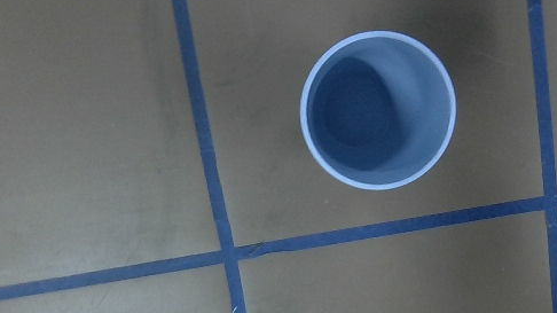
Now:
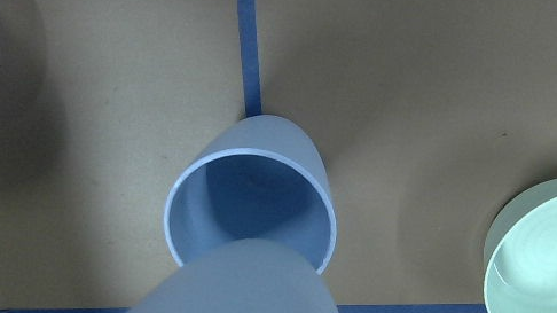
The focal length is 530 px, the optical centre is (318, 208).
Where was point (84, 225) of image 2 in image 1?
out of view
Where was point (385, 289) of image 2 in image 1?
out of view
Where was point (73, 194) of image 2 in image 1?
out of view
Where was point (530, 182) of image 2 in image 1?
out of view
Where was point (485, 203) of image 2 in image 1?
out of view
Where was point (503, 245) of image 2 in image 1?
out of view
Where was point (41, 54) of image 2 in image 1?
out of view
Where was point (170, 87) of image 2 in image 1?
out of view
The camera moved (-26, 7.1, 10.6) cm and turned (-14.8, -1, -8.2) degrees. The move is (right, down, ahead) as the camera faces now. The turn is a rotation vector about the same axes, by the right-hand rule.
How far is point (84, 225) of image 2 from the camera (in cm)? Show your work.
In image 1: out of view, so can't triangulate
Depth ≈ 35.5 cm
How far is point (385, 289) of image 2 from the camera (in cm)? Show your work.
In image 1: out of view, so can't triangulate
Depth ≈ 37.1 cm
